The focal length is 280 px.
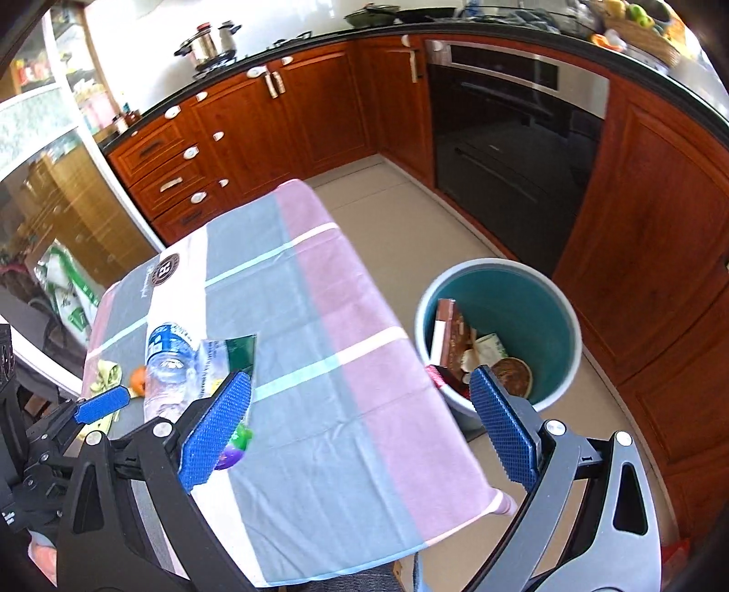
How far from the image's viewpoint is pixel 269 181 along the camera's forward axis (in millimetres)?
1255

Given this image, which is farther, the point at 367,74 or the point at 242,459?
the point at 367,74

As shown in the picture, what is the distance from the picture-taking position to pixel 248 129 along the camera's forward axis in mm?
1016

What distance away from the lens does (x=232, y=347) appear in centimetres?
30.6

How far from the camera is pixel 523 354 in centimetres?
43.3

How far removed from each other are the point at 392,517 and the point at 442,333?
24.4 cm

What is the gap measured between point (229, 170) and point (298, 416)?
1.244 m

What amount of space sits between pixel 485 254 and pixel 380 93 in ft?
2.679

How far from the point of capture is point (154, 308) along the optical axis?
15.21 inches

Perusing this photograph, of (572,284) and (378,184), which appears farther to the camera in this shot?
(378,184)

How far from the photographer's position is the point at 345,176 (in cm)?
137.5

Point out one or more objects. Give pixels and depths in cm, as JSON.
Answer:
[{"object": "teal bin", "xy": [501, 328], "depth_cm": 45.7}, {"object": "black oven", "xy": [510, 137], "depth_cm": 54.0}]

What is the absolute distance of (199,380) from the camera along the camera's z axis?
0.274m

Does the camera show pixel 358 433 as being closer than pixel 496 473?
Yes

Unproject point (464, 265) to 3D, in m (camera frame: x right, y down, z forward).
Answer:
(0.148, -0.042, 0.382)

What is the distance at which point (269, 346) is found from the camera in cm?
30.2

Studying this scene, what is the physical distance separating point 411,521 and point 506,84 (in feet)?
2.570

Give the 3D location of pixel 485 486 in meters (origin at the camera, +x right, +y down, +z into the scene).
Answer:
(0.107, 0.164, 0.182)
